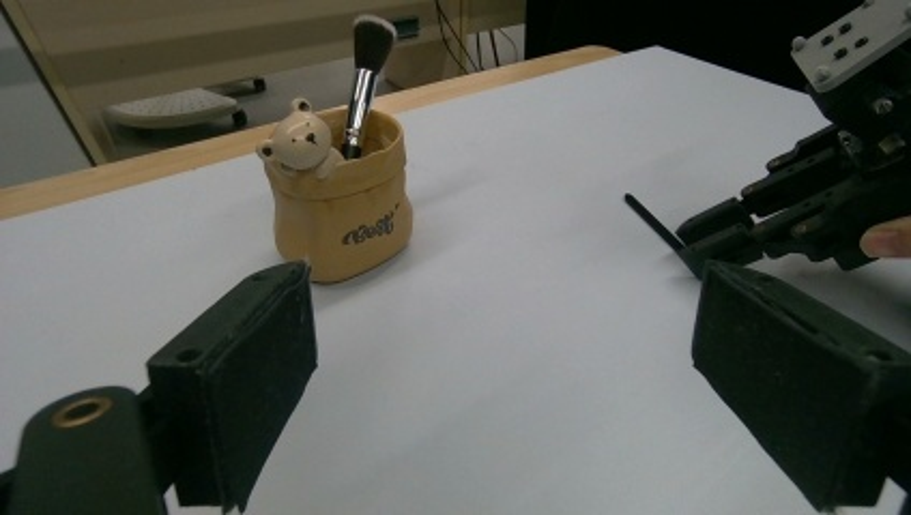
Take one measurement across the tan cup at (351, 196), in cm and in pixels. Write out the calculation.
Physical size ≈ 7.3 cm
Opposite edges: (275, 208), (404, 189)
Size in pixels = √((404 − 275)² + (208 − 189)²) = 130 px
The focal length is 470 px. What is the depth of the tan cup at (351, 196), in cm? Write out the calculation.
Distance = focal length × physical size / size in pixels = 470 × 7.3 / 130 = 26.4 cm
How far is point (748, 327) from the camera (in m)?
0.08
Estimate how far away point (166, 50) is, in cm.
119.8
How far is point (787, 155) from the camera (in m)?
0.27
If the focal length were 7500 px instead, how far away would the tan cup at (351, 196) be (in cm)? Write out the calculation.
Distance = focal length × physical size / size in pixels = 7500 × 7.3 / 130 = 421.2 cm
